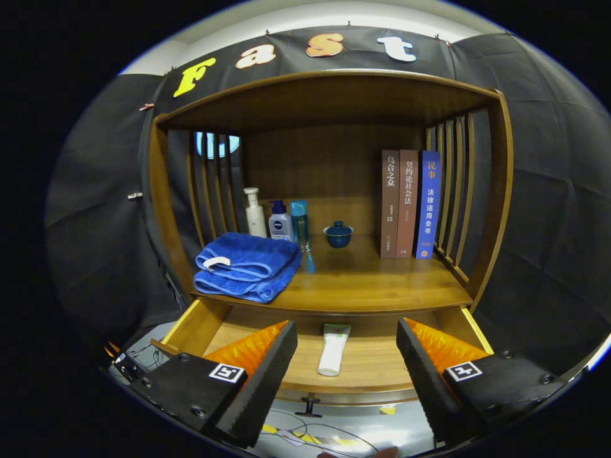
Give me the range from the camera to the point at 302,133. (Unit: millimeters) Looking through the camera, the point at 302,133 is about 524 mm away.
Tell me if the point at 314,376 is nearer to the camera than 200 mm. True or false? False.
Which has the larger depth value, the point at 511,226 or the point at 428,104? Between the point at 511,226 and the point at 428,104, the one lying at greater depth is the point at 511,226.
